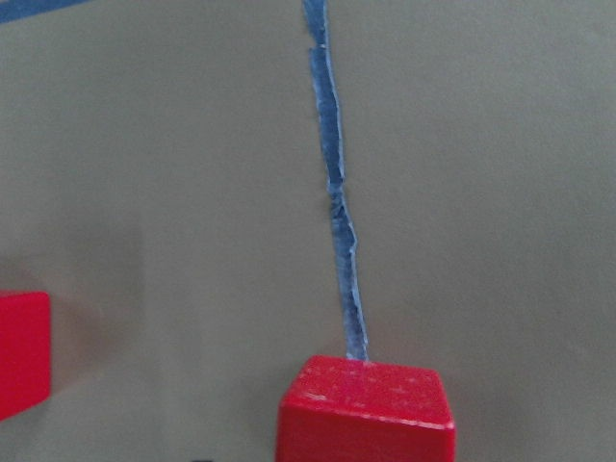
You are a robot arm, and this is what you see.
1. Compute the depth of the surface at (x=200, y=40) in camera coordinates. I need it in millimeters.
189 mm
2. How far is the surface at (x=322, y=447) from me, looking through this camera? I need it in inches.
4.9 in
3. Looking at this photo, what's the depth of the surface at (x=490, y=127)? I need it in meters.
0.167 m
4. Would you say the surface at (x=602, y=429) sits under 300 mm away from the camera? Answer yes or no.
yes
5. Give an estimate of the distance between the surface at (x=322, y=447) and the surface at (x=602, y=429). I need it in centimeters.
10.7 cm
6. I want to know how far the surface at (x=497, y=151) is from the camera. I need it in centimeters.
16.6 cm
